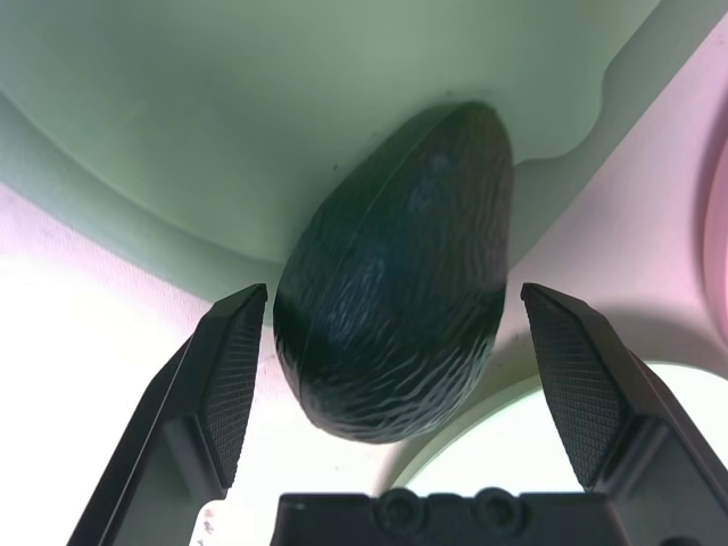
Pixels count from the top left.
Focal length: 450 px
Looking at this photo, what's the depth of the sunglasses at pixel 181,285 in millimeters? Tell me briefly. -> This photo doesn't show any sunglasses.
Locate the avocado and estimate the distance from the camera (millimeters). -> 397,273, 106 mm
How far does the camera sit from the spot at pixel 530,255 in millimeters? Tell me briefly. -> 155 mm or so.
